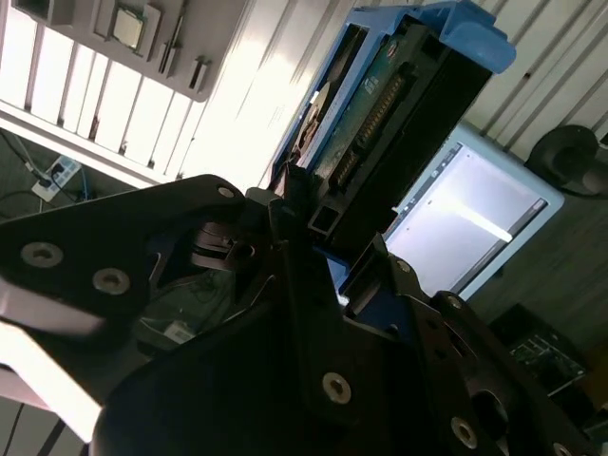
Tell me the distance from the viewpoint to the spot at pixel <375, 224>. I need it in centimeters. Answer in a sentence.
It's roughly 12.4 cm from the lens.
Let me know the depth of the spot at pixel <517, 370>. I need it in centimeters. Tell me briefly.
Estimated at 9.8 cm.
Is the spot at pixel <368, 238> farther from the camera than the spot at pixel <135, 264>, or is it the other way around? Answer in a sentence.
That would be the spot at pixel <368, 238>.
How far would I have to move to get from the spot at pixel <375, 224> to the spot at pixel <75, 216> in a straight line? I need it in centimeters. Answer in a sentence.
I get 8.5 cm.
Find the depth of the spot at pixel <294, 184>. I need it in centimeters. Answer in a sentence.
The depth is 14.4 cm.
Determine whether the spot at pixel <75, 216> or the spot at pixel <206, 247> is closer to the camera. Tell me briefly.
The spot at pixel <75, 216>, it seems.
